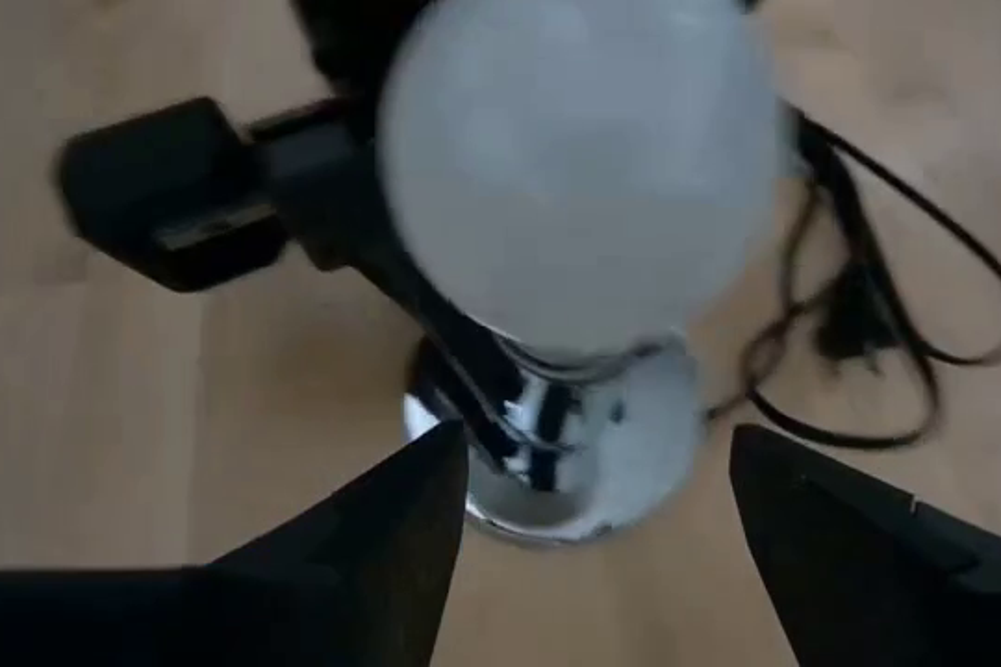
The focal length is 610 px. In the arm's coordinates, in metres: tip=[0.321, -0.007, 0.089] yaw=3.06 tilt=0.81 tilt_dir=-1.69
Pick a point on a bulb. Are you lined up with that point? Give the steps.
Bulb: at (581, 147)
Where the gripper would land, going straight down: (563, 519)
Error right in the image ≈ -0.007 m (measured in the arm's xy plane; from this camera angle, the point appears right of the landing spot)
Error up in the image ≈ 0.026 m
Image right, in the arm's axes = (cos(yaw), sin(yaw)) = (cos(3.06), sin(3.06)) = (-0.997, 0.082)
Image up, in the arm's axes = (-sin(yaw), cos(yaw)) = (-0.082, -0.997)
Move = error right × image right + error up × image up = -0.007 × (-0.997, 0.082) + 0.026 × (-0.082, -0.997) = (0.005, -0.026) m
Target = tip + move = (0.321, -0.007) + (0.005, -0.026) = (0.326, -0.033) m
Distance to move = √(0.005² + (-0.026)²) = 0.026 m
Lined up (within 0.02 m)? 0.026 ≥ 0.02, so no
